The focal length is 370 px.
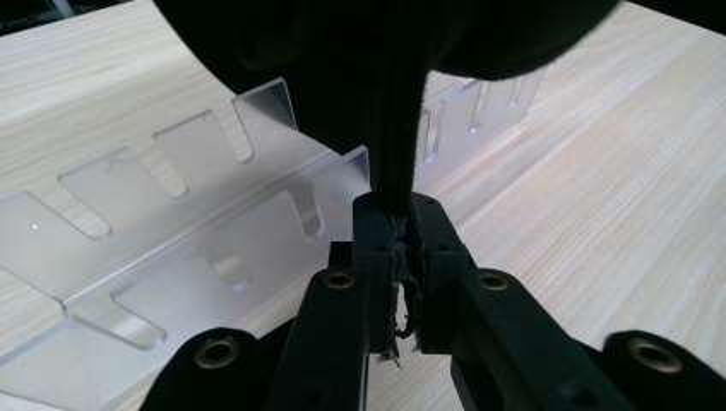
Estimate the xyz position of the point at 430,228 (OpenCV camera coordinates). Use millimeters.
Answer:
(17, 6, 89)

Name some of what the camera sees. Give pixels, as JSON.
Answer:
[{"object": "black cloth", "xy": [377, 52]}]

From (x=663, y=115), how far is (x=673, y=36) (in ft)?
0.441

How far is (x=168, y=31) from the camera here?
35.5cm

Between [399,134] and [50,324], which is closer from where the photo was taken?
[399,134]

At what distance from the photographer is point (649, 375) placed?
0.171 ft

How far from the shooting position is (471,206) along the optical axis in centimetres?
22.3

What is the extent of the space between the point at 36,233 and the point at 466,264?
17.4 centimetres

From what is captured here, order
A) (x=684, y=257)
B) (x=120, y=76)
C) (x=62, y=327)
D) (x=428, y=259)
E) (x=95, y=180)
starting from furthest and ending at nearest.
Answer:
(x=120, y=76) > (x=684, y=257) > (x=95, y=180) > (x=62, y=327) > (x=428, y=259)

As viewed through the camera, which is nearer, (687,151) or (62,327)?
(62,327)

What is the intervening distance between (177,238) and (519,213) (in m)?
0.196

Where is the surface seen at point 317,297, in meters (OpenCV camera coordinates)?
(-0.008, 0.017, 0.067)

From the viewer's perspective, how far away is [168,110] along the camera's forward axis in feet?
0.921

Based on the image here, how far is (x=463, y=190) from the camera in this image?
230mm

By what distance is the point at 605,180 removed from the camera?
0.236 metres

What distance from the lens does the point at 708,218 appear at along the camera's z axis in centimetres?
21.8

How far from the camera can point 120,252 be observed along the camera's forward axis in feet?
0.608

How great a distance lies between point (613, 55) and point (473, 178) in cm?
21.5
